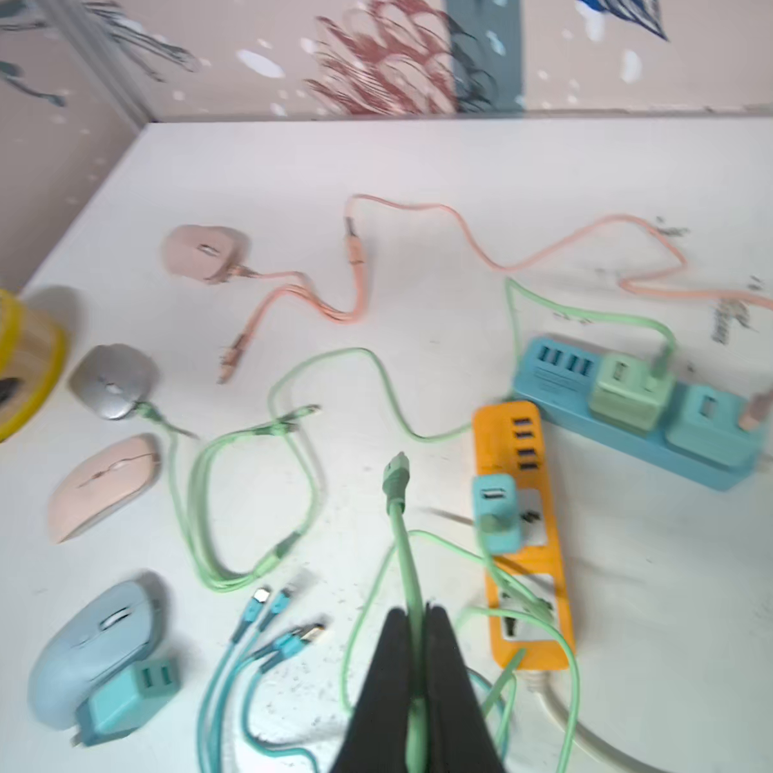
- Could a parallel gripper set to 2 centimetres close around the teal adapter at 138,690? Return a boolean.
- false
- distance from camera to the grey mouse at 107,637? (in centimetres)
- Its depth is about 32.3 centimetres.
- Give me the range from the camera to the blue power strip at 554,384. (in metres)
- It's roughly 0.321 metres from the lens.
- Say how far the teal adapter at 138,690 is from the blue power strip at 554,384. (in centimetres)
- Looks like 34.8 centimetres.
